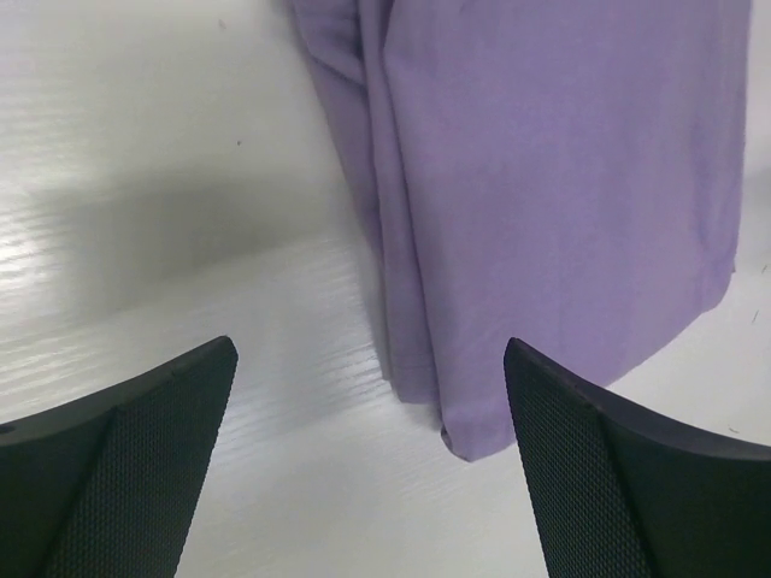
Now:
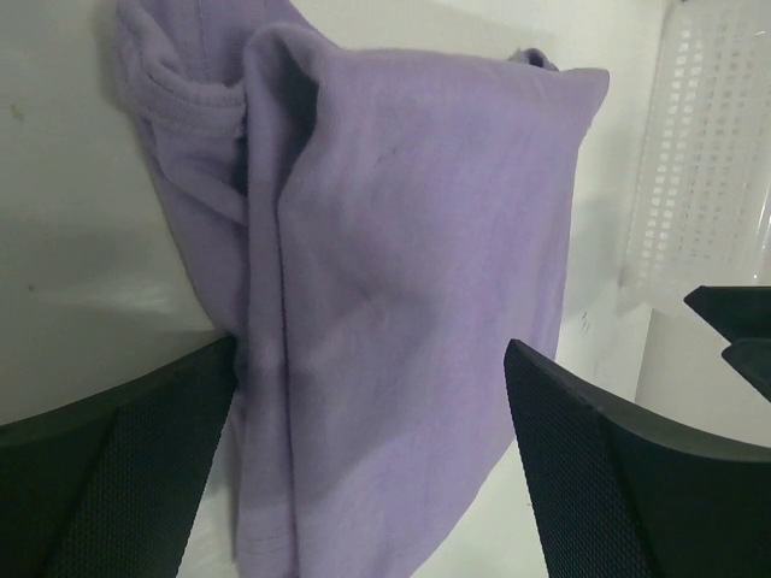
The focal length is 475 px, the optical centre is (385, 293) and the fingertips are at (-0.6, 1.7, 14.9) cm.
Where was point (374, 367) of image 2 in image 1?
[486, 207]
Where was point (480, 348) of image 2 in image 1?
[609, 203]
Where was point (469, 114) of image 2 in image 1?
out of view
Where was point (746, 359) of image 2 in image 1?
out of view
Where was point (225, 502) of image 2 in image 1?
[379, 316]
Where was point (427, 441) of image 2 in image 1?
[556, 290]
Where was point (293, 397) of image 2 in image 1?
[416, 225]
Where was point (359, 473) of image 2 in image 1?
[484, 305]
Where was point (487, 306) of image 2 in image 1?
[612, 159]
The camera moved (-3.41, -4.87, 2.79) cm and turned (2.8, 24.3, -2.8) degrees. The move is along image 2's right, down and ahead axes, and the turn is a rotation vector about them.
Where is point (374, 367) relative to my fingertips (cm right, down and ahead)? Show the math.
In image 1: (486, 207)
Lens distortion: small
Corrected for the turn = (486, 207) rotated by (-2.8, -24.3, 2.8) degrees = (285, 231)
Shift in y = 231 − 367 = -136 px
Pixels from centre = 231 − 293 = -62 px
Depth = (focal length × move down − pixels from centre × move ahead) ÷ shift = (475 × (-4.87) − (-62) × 2.79) ÷ (-136) = (-2313.25 − (-172.98)) ÷ (-136) = -2140.27 ÷ (-136) = 15.7 cm
Right of the camera = (x − centre x) × depth ÷ focal length = (374 − 385) × 15.7 ÷ 475 = -0.4 cm
Down from the camera = (y − centre y) × depth ÷ focal length = (367 − 293) × 15.7 ÷ 475 = 2.4 cm
Offset = (right, down, depth) − fingertips = (-0.4, 2.4, 15.7) − (-0.6, 1.7, 14.9) = (0.2, 0.7, 0.8) cm
Would closing now pinch that exact spot? maybe
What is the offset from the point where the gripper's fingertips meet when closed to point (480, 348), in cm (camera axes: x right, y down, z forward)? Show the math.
In image 1: (609, 203)
Lens distortion: small
Corrected for the turn = (609, 203) rotated by (-2.8, -24.3, 2.8) degrees = (395, 240)
Shift in y = 240 − 348 = -108 px
Pixels from centre = 240 − 293 = -53 px
Depth = (focal length × move down − pixels from centre × move ahead) ÷ shift = (475 × (-4.87) − (-53) × 2.79) ÷ (-108) = (-2313.25 − (-147.87)) ÷ (-108) = -2165.38 ÷ (-108) = 20.0 cm
Right of the camera = (x − centre x) × depth ÷ focal length = (480 − 385) × 20.0 ÷ 475 = 4.0 cm
Down from the camera = (y − centre y) × depth ÷ focal length = (348 − 293) × 20.0 ÷ 475 = 2.3 cm
Offset = (right, down, depth) − fingertips = (4.0, 2.3, 20.0) − (-0.6, 1.7, 14.9) = (4.6, 0.6, 5.1) cm
Would closing now pinch that exact spot? no
